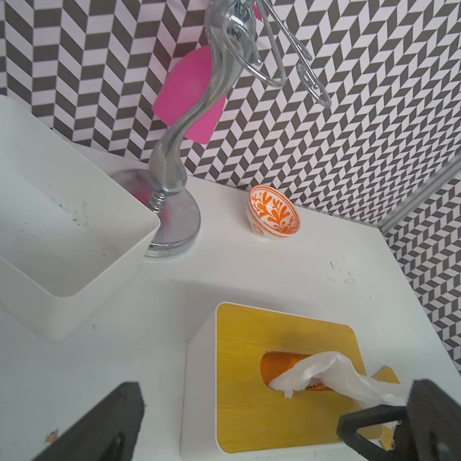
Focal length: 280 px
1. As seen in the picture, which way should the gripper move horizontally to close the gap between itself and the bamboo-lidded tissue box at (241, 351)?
left
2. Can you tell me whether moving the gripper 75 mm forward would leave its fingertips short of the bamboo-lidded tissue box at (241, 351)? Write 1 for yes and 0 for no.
1
